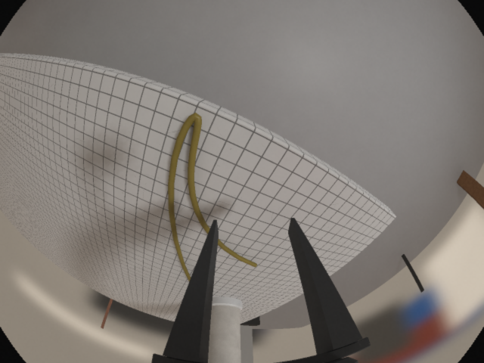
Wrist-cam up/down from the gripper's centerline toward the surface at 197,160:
up
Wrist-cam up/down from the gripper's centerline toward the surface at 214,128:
up
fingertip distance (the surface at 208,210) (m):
0.083
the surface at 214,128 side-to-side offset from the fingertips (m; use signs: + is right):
-0.033
